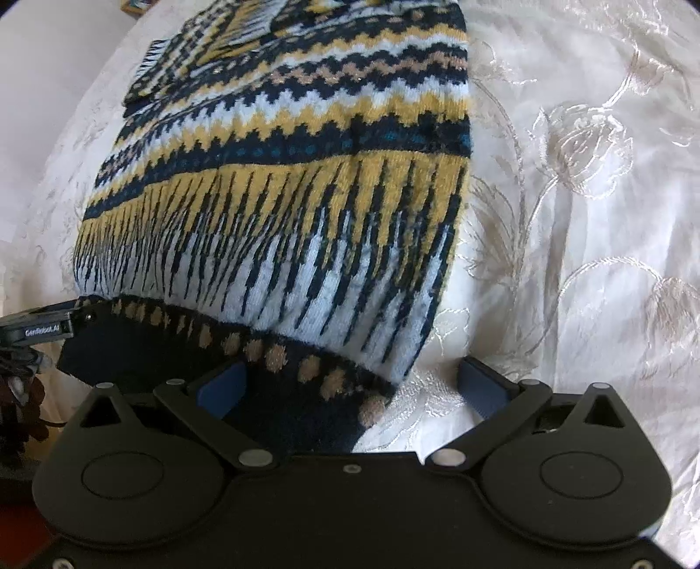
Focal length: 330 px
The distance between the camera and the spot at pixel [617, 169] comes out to 9.9 centimetres.
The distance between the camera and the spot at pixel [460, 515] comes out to 4.1 centimetres.
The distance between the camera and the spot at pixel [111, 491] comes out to 3.7 centimetres.
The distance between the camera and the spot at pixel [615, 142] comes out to 10.1 centimetres.
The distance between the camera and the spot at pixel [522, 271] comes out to 11.2 centimetres.
